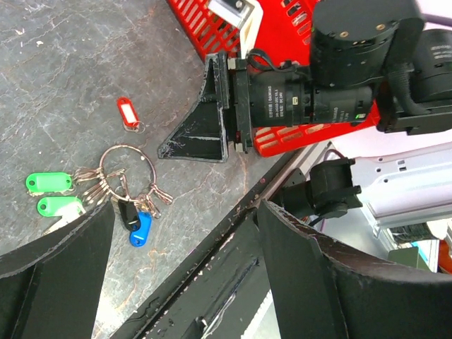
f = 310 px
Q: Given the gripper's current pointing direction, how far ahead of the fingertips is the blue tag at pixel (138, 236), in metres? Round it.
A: Estimated 0.10 metres.
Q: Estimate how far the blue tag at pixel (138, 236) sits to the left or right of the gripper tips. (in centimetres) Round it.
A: Approximately 6 centimetres left.
